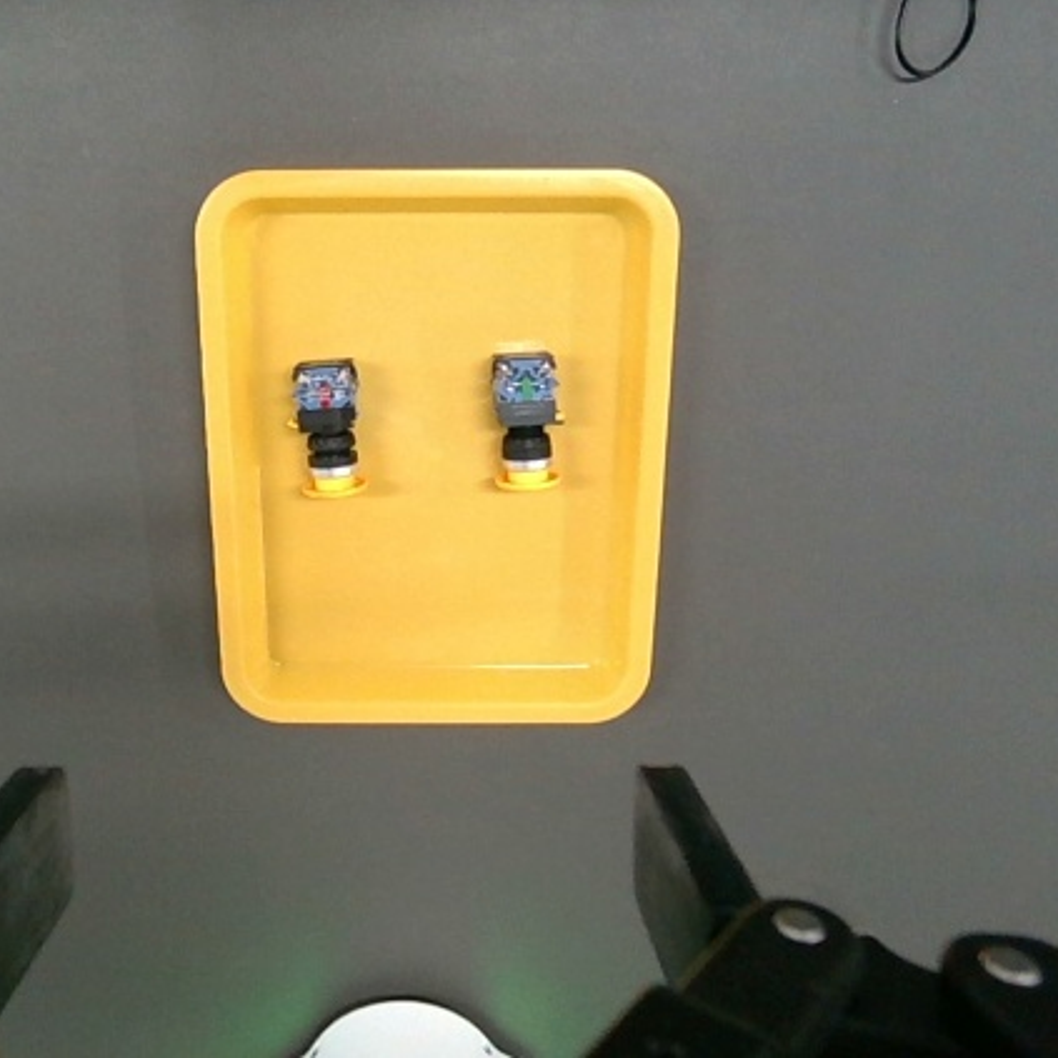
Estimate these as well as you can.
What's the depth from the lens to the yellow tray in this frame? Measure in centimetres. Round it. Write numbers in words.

fifty-five centimetres

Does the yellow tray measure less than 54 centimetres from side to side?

yes

